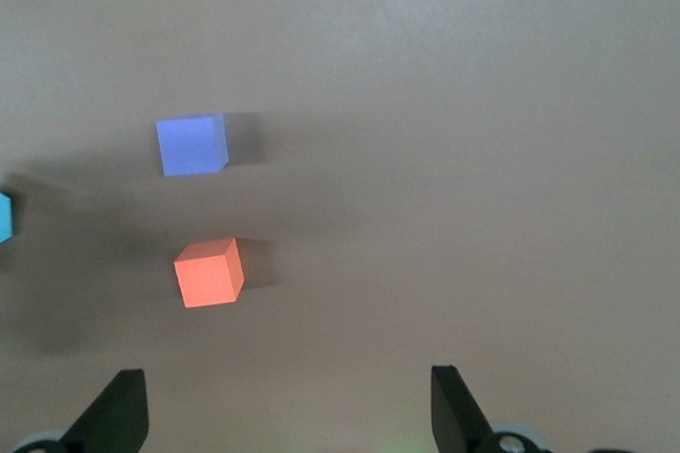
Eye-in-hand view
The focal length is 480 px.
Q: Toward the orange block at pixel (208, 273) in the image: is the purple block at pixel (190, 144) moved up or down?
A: down
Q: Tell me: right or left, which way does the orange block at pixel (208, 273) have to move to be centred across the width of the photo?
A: right
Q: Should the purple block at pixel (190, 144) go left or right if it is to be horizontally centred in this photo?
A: right
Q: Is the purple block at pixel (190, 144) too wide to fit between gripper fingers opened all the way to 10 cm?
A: no
